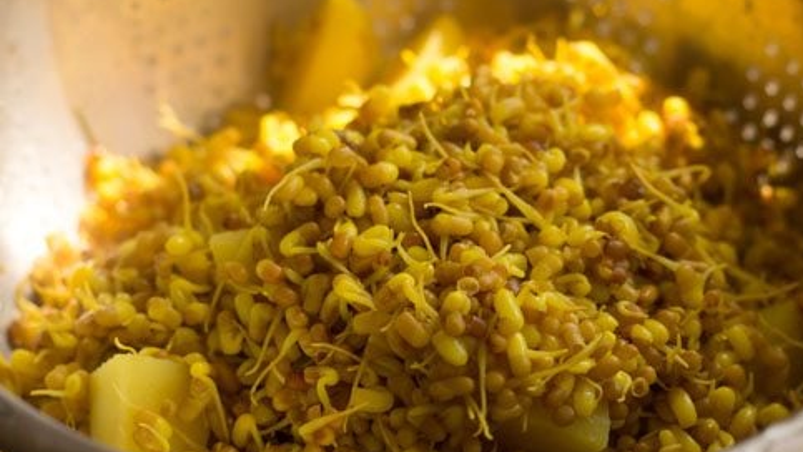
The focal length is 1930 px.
The yellow potato piece seen at (x=331, y=55) lies at roughly 42 centimetres from the camera.
